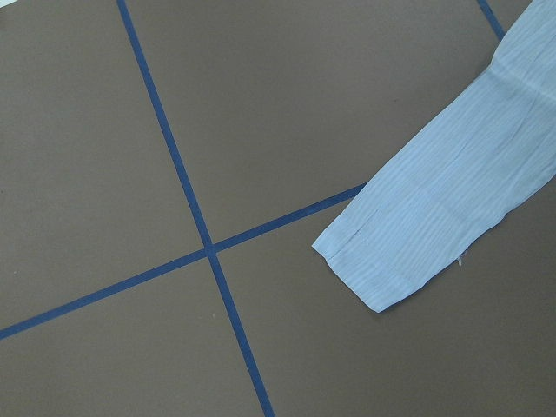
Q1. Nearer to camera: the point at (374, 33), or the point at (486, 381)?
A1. The point at (486, 381)

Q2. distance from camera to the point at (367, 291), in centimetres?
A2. Approximately 42.7 centimeters

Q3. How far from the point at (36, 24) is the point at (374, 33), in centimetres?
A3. Approximately 42.9 centimeters

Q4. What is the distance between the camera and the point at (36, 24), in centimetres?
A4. Approximately 51.8 centimeters

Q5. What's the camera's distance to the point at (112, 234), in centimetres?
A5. Approximately 46.2 centimeters

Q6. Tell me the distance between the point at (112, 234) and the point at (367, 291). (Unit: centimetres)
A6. Approximately 29.1 centimeters

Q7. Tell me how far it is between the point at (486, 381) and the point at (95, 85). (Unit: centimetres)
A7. Approximately 55.1 centimeters

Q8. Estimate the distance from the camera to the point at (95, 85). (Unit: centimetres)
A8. Approximately 49.6 centimeters

